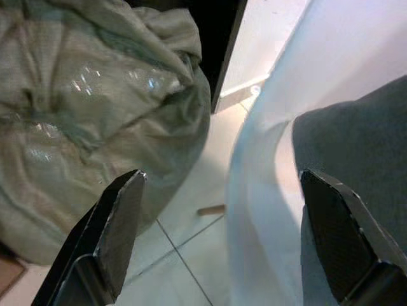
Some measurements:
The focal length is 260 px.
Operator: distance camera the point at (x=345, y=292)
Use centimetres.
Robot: Around 7.4 centimetres
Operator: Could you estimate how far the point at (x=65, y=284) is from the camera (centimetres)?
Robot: Around 6.1 centimetres
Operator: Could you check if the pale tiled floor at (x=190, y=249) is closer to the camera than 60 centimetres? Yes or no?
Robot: No
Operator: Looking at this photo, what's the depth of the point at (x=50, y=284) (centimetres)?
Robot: Around 6.0 centimetres
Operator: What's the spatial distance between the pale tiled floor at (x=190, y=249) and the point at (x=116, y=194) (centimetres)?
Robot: Around 79.5 centimetres
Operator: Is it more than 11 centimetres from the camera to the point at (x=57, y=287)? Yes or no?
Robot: No
